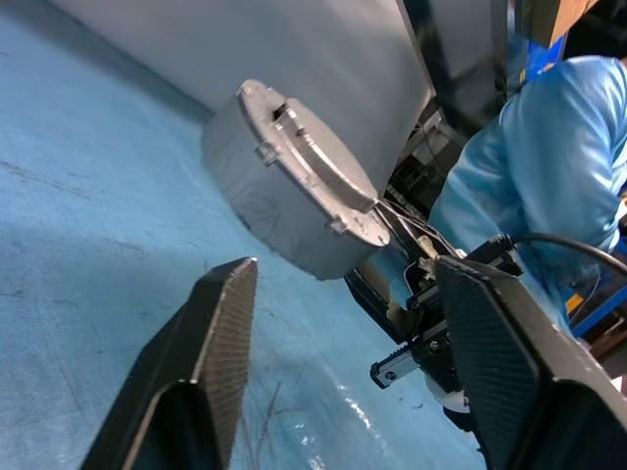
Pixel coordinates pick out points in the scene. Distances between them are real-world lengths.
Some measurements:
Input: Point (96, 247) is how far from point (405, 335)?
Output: roughly 17.5 cm
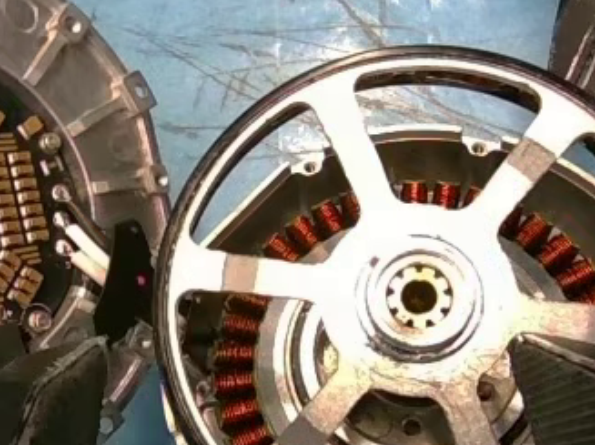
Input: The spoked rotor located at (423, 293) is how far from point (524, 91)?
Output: roughly 3.5 cm
